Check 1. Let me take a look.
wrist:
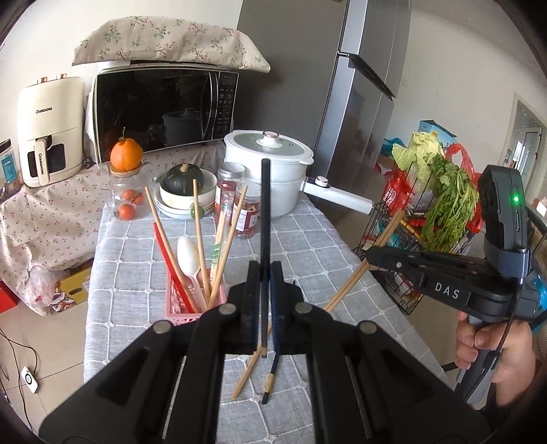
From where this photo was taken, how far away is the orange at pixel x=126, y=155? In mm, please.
366 millimeters
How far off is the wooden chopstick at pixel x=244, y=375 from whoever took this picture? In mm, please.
232 millimeters
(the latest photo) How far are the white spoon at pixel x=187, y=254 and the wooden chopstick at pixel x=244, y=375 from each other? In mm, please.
190 millimeters
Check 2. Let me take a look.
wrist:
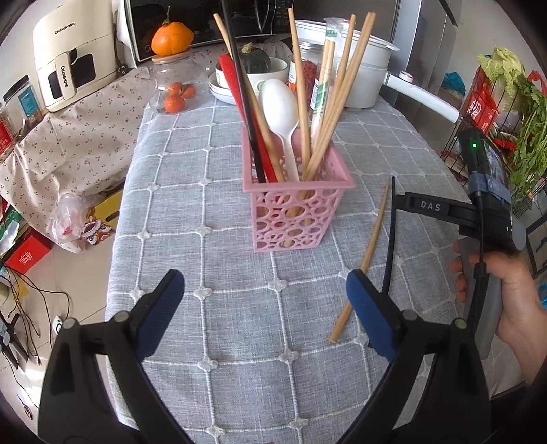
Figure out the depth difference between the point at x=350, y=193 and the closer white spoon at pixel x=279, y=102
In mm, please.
102 millimeters
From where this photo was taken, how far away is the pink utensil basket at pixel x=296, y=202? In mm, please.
147 millimeters
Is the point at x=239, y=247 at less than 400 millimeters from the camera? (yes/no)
yes
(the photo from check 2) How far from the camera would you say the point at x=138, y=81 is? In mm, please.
370 millimeters
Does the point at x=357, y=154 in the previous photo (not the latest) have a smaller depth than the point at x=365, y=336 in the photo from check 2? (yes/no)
no
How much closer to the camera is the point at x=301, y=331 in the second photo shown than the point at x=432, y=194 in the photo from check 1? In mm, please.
213 millimeters
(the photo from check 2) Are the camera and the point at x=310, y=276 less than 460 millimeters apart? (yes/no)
yes
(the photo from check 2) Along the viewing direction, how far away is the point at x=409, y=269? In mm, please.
195 millimeters
